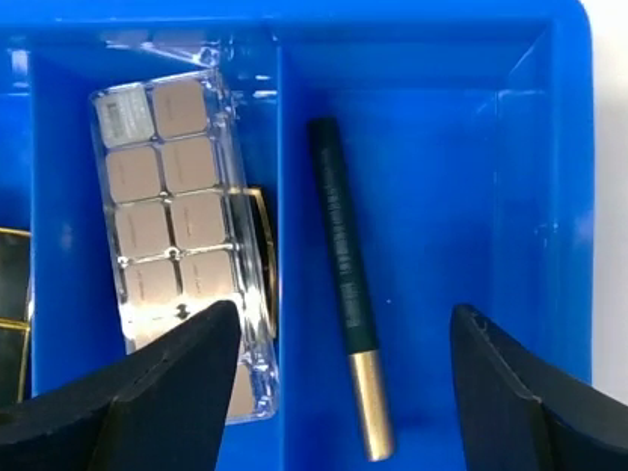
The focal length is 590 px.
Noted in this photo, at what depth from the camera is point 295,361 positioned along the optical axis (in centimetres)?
21.3

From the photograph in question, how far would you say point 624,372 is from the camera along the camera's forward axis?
23.7 cm

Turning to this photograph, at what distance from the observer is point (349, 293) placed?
0.772 feet

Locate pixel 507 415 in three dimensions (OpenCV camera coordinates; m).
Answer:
(0.029, 0.027, 0.087)

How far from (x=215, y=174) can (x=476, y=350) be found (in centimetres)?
13.3

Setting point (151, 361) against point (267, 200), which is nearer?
point (151, 361)

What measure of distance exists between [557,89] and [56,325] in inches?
7.08

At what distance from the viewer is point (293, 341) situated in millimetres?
213

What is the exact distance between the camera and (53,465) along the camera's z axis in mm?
66

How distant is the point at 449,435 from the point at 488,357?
0.15 meters

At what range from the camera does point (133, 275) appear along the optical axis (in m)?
0.22

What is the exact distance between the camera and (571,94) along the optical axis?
0.16m

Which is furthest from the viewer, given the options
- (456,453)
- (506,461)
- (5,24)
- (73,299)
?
(456,453)

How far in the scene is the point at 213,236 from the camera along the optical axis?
0.716ft

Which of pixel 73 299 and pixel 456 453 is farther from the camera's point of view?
pixel 456 453

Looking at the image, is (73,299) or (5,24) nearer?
(5,24)

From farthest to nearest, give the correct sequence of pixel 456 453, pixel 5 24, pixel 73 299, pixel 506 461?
pixel 456 453, pixel 73 299, pixel 5 24, pixel 506 461

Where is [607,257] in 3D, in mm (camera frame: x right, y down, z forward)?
(123, 9, 237)

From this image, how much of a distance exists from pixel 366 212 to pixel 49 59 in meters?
0.13

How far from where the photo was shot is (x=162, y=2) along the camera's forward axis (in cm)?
17.2

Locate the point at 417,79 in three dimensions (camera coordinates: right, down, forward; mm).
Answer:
(40, -60, 226)

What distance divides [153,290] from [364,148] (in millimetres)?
100

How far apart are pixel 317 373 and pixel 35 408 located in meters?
0.17
